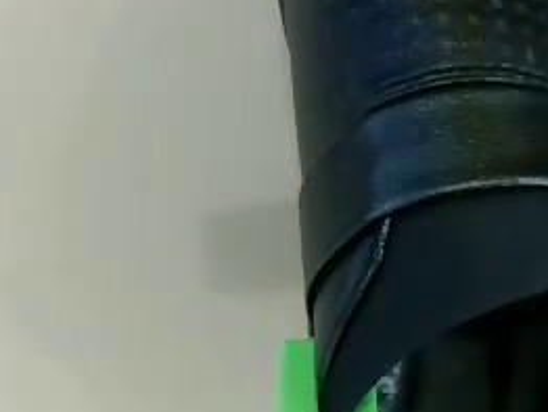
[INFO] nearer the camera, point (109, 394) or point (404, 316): point (404, 316)
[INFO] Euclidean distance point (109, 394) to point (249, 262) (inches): 3.0
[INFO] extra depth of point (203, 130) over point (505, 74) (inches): 4.4
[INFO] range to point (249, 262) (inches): 9.8
